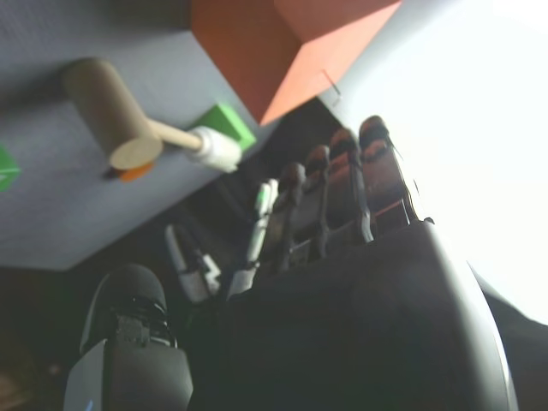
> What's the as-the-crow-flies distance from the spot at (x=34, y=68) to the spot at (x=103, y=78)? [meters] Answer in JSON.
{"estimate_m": 0.040}
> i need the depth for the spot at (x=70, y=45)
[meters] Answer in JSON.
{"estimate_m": 0.188}
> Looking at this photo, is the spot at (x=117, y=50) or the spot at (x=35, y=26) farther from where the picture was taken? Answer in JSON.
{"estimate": "spot at (x=117, y=50)"}
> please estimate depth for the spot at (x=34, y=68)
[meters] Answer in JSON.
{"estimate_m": 0.185}
